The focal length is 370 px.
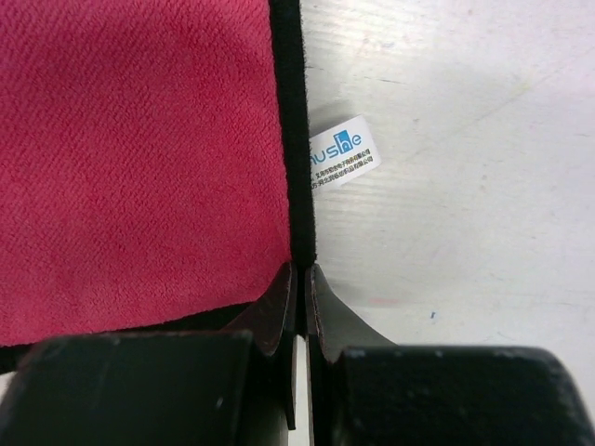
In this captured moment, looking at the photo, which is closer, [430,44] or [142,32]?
[142,32]

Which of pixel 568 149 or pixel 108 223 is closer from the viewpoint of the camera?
pixel 108 223

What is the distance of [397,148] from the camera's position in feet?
0.500

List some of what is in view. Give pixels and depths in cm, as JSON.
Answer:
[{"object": "towel", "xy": [139, 149], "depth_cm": 12.6}, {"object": "small white care label", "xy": [341, 150], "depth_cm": 14.9}]

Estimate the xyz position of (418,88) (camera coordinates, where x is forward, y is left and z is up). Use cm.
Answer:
(14.3, -4.5, 5.5)

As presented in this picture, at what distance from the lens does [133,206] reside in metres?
0.134

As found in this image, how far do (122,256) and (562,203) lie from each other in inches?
8.00

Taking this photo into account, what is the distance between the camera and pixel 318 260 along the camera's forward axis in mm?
170

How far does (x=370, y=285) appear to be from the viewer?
18.0cm

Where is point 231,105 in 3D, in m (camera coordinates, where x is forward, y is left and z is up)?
(0.122, 0.024, 0.041)

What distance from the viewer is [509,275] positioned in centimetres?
19.2

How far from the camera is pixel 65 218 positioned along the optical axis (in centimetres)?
13.3

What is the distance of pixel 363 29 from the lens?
0.131 meters

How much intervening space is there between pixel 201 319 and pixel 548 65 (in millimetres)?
180

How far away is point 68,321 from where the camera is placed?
0.491 feet

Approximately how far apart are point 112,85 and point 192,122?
0.027 m

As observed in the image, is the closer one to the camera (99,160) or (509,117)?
(99,160)
